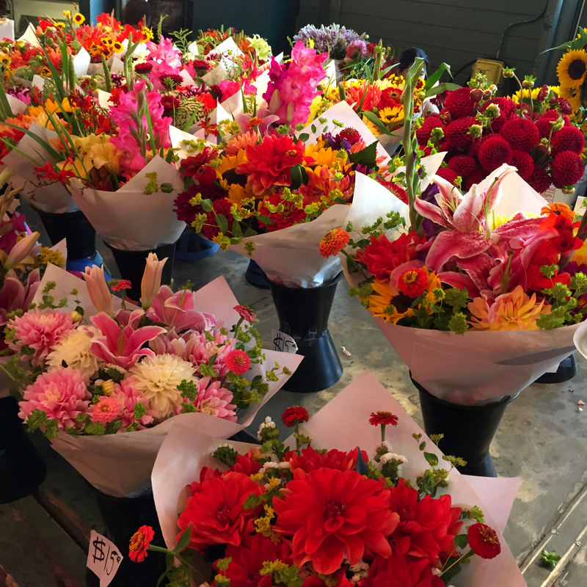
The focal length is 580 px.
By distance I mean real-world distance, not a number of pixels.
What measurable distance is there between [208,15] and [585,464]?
15.7ft

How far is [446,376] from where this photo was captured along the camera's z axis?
86cm

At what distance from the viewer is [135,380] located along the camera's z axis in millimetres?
777

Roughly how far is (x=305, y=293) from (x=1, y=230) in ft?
1.99

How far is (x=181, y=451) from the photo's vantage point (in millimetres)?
695

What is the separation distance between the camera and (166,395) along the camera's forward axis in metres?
0.76

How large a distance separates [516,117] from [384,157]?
29 cm

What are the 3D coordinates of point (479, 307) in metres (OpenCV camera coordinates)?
(0.25, 0.02, 0.78)

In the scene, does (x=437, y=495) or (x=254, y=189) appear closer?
(x=437, y=495)

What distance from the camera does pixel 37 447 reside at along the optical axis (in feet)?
3.96

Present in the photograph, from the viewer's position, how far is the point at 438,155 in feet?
3.84

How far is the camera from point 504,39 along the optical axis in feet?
13.6

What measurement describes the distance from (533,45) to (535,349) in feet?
13.0

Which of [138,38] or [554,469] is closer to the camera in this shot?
[554,469]

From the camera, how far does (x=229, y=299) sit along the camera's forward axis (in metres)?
1.00

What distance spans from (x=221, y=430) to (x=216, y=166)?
0.63 metres

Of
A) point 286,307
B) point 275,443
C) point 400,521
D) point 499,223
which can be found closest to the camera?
point 400,521

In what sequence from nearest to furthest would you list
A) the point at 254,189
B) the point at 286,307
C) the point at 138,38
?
the point at 254,189 < the point at 286,307 < the point at 138,38

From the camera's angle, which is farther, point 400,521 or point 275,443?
point 275,443

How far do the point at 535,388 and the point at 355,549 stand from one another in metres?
0.98

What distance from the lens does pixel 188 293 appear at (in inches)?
34.5

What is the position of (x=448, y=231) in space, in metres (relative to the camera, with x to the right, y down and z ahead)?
(0.22, -0.09, 0.82)

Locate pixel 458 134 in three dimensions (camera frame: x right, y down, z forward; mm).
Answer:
(349, -337, 1229)
